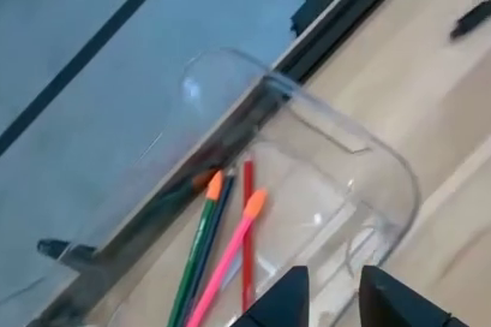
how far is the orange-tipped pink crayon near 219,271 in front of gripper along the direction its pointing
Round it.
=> Approximately 7 in
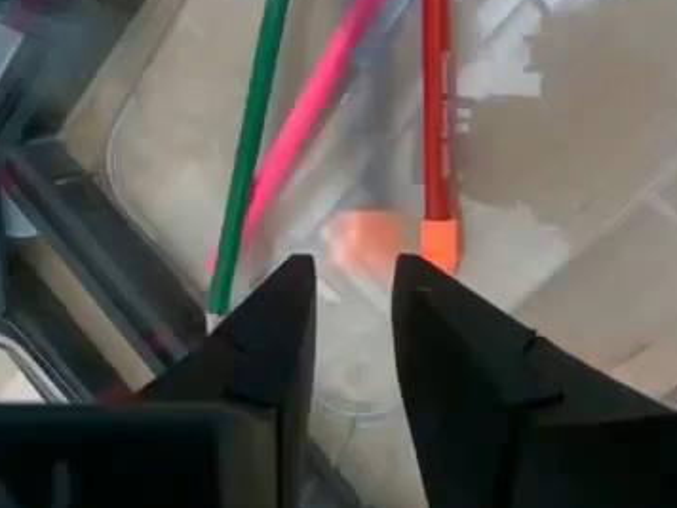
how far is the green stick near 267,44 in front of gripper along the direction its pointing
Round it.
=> Approximately 4 in
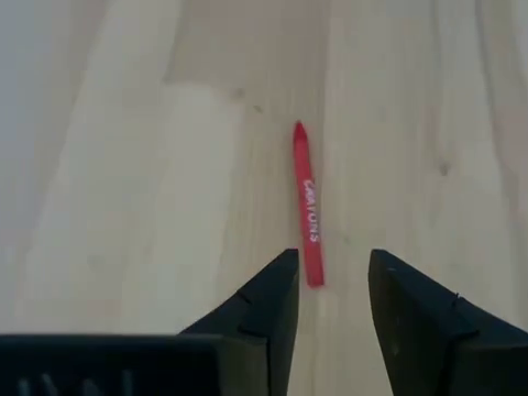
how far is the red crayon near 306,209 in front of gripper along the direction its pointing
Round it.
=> Approximately 3 in
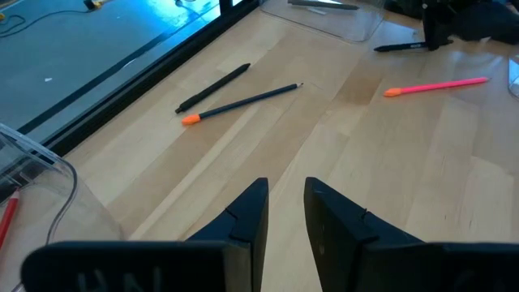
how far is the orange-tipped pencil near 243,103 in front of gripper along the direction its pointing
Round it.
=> Approximately 11 in
